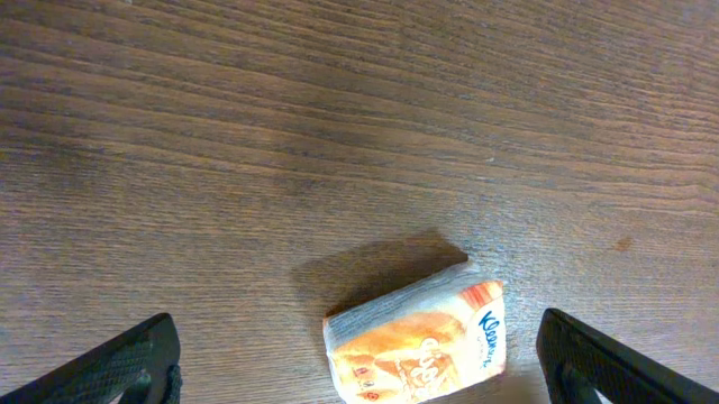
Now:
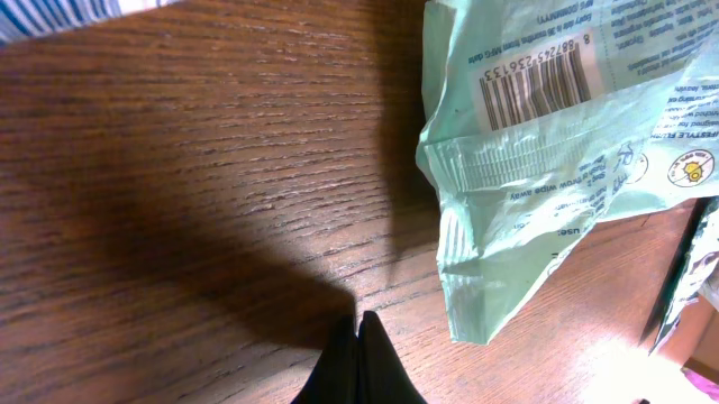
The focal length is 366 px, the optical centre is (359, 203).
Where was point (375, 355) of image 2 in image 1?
on the gripper
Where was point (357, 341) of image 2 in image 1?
on the gripper
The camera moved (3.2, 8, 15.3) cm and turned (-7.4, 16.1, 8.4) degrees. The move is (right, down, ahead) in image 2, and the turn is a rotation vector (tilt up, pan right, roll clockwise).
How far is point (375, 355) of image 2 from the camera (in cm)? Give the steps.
Same point in image 1: it moves with the camera, so can't triangulate
Depth by eye: about 7.1 cm
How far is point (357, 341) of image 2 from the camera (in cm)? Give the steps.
Same point in image 1: it moves with the camera, so can't triangulate
Depth by eye: about 8.5 cm
